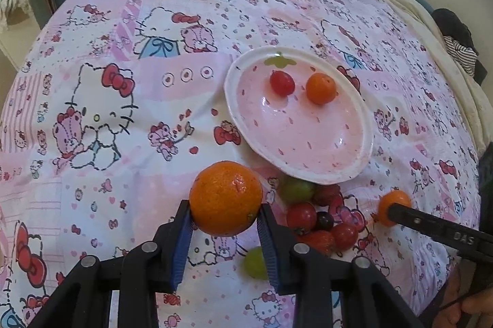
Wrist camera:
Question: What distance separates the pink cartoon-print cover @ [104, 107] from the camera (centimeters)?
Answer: 19.1 cm

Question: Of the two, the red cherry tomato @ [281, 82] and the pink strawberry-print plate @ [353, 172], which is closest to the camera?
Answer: the pink strawberry-print plate

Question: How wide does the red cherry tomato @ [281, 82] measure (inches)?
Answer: 1.3 in

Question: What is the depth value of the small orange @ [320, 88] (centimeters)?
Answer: 23.4 cm

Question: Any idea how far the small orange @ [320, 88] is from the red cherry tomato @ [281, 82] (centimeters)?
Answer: 5.2 cm

